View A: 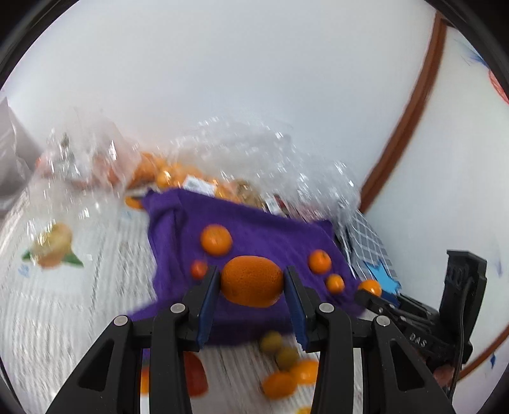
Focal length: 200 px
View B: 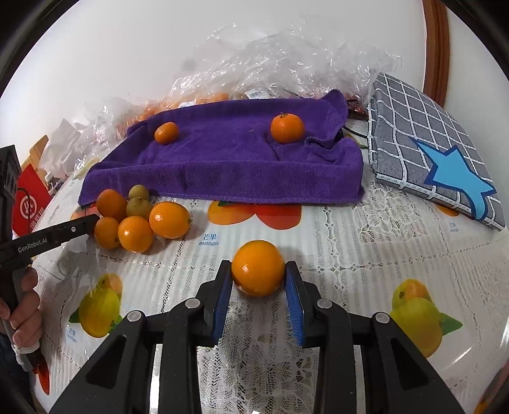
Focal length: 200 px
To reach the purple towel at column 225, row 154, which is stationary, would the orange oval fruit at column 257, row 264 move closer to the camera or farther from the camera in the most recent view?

Farther.

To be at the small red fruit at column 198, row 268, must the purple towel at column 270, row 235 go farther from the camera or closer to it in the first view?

Closer.

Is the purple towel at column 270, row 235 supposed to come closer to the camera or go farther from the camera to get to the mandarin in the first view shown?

Closer.

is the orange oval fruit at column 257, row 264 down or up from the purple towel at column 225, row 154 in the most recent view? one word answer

Down.

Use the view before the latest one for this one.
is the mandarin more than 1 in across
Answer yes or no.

Yes.

